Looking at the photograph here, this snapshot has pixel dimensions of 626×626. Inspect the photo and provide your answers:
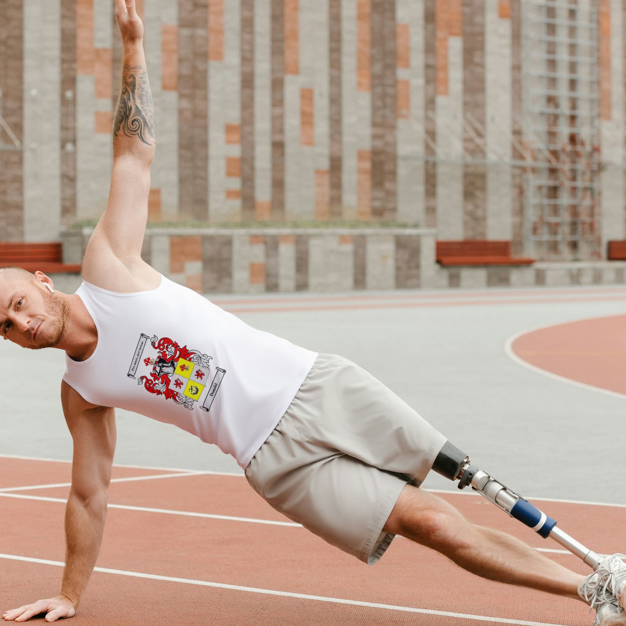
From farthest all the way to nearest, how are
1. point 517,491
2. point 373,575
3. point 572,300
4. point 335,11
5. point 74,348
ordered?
point 335,11, point 572,300, point 517,491, point 373,575, point 74,348

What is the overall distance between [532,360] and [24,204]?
1802 cm

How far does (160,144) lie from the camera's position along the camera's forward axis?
30.1 metres

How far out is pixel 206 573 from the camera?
16.3 ft

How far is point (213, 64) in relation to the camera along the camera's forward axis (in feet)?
101

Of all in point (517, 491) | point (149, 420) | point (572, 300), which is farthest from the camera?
point (572, 300)

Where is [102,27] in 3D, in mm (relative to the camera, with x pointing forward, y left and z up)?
(29387, 5578, 7548)

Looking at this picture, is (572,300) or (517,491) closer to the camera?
(517,491)

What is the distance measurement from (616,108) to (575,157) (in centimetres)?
258

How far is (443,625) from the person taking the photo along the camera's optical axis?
420 centimetres

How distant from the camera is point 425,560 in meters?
5.23

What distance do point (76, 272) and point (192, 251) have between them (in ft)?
9.64

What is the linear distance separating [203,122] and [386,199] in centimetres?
614

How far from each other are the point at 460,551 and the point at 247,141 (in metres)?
28.2

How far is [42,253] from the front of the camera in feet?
93.5

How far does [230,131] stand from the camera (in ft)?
102

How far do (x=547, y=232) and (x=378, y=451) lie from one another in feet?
109

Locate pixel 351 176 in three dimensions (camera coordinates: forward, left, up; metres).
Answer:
(32.78, -1.13, 4.01)

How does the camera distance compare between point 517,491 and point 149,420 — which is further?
point 149,420

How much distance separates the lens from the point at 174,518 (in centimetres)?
601

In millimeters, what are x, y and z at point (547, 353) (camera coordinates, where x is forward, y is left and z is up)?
(14808, -3116, -539)

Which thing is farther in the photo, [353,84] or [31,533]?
[353,84]

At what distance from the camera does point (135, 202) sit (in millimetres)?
4146
